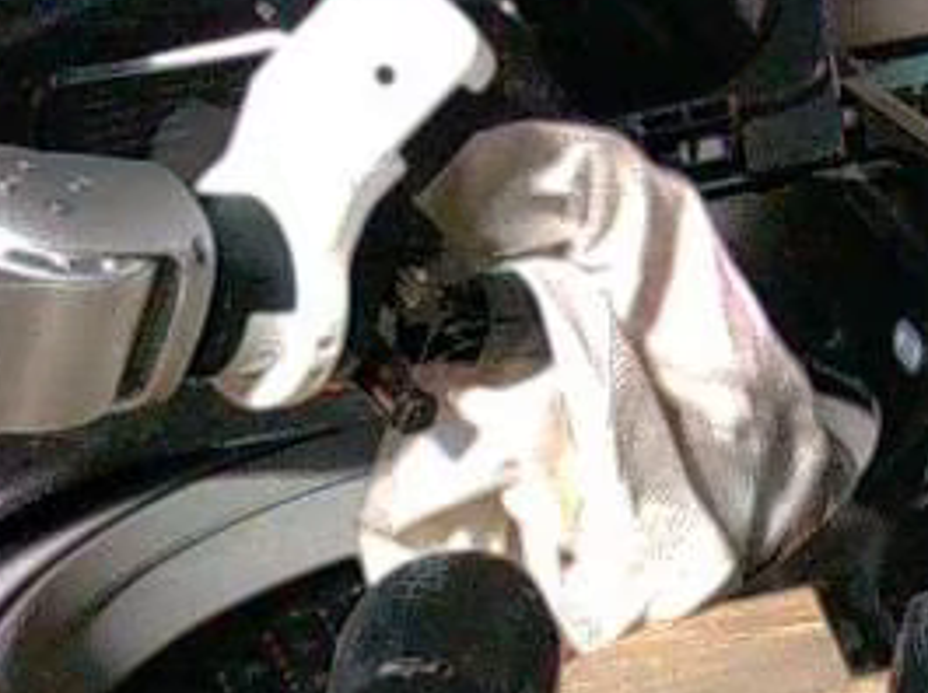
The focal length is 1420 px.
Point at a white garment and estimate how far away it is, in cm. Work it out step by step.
Pixel: (653, 467)
Opposite edges: (575, 644), (667, 174)
Span in the image = √((667 - 575)² + (644 - 174)²) = 479 px
Physical span ≈ 15.1 cm
Depth = focal length · physical span / span in the image = 1420 · 15.1 / 479 = 44.8 cm
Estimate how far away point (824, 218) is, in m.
0.626
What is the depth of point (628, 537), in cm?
40.5
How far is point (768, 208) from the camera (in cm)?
63.6
